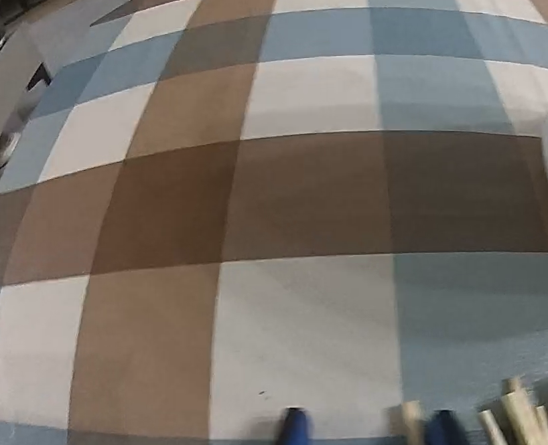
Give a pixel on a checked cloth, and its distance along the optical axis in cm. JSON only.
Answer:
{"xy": [302, 202], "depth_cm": 16.0}

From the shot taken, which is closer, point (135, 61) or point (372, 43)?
point (372, 43)

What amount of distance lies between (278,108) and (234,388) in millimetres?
129

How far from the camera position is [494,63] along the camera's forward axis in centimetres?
19.6

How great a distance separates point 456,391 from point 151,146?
172mm

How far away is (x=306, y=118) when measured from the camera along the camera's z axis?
0.187 meters

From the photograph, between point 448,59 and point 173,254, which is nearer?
point 173,254

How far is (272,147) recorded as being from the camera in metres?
0.180

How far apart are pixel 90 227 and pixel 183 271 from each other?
59mm

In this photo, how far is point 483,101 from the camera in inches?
7.03

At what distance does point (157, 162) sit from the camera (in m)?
0.191

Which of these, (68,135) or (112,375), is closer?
(112,375)

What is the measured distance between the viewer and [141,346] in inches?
5.55

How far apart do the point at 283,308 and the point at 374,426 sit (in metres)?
0.050

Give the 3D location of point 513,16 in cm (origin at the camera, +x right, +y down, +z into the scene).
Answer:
(14.9, -15.5, 22.7)

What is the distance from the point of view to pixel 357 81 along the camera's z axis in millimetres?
197

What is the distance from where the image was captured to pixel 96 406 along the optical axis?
13.2 cm

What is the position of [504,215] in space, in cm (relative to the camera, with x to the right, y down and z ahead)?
(8.6, -0.6, 14.1)
